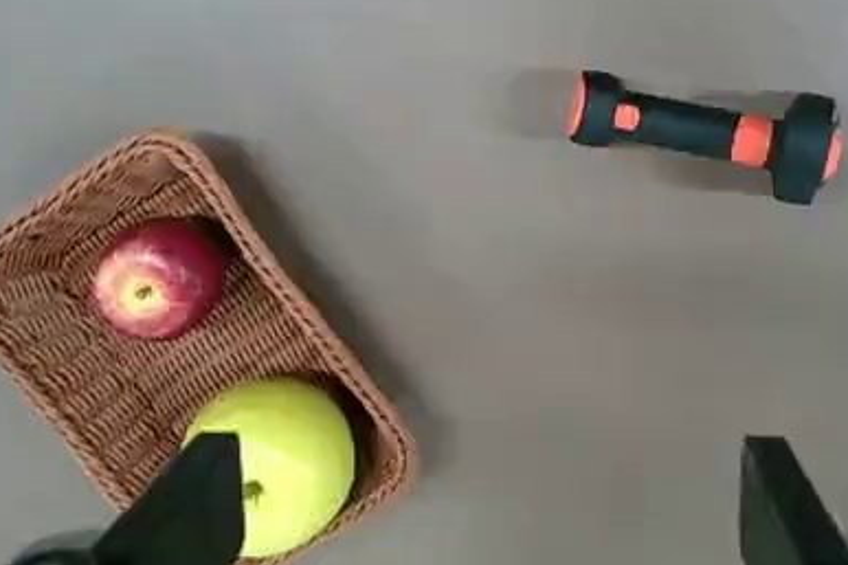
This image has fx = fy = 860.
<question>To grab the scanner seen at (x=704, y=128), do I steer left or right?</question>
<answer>right</answer>
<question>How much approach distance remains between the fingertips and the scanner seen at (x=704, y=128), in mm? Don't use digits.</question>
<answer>four hundred three millimetres</answer>
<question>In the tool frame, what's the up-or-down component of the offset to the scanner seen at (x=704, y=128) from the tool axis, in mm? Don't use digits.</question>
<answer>up twenty-nine millimetres</answer>
